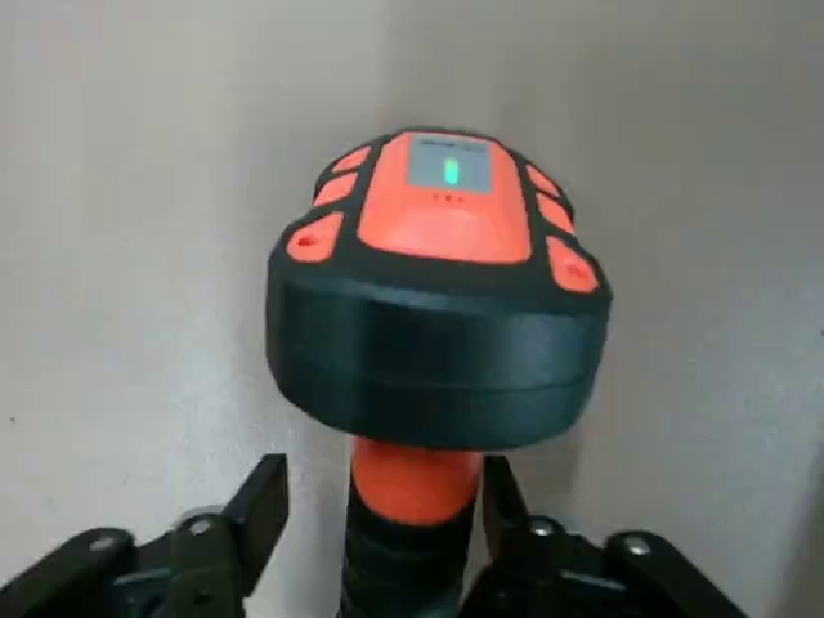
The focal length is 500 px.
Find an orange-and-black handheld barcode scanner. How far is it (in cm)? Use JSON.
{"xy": [439, 299], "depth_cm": 8.1}
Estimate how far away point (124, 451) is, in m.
0.188
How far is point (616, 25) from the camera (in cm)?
15.6
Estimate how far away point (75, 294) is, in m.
0.178
